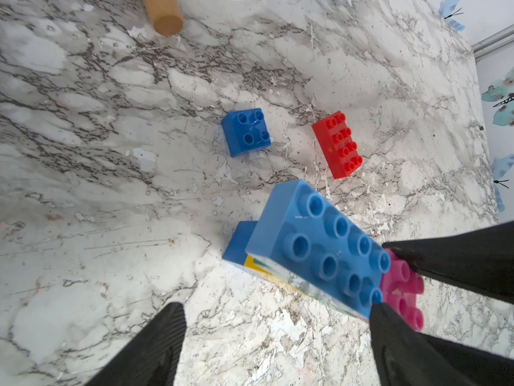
Prompt: Suppose a coordinate system puts the red brick near (337, 144) at a lower x than the dark-blue brick near (246, 132). Toward which image side, right or left, does x increase?
[a] left
[b] right
Response: a

Prompt: From which side of the photo should a sideways-moving cover start so that the dark-blue brick near (246, 132) stays visible longer than the red brick near (337, 144), right or left?
[a] left
[b] right
Response: b

